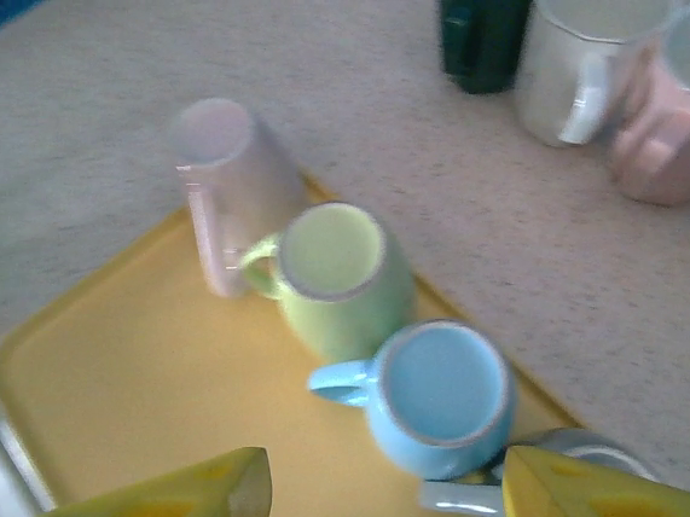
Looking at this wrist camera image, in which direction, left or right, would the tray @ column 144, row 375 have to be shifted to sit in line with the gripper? right
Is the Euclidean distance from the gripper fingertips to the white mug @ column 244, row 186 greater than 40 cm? no
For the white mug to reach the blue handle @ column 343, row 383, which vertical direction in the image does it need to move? down
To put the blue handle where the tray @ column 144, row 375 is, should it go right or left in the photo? left
